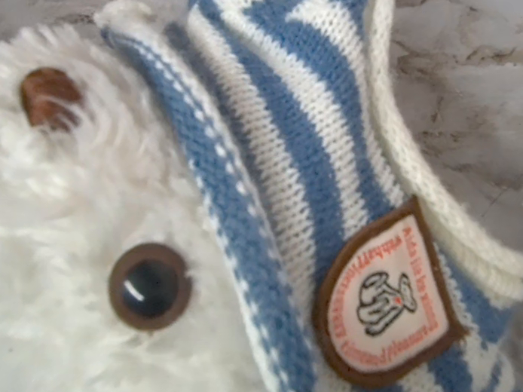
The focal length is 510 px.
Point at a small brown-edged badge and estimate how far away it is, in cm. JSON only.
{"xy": [389, 325], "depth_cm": 11.4}
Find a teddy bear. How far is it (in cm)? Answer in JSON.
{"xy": [133, 237], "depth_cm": 10.9}
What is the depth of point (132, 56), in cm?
11.5
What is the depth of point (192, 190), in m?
0.11
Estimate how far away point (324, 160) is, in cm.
11.4
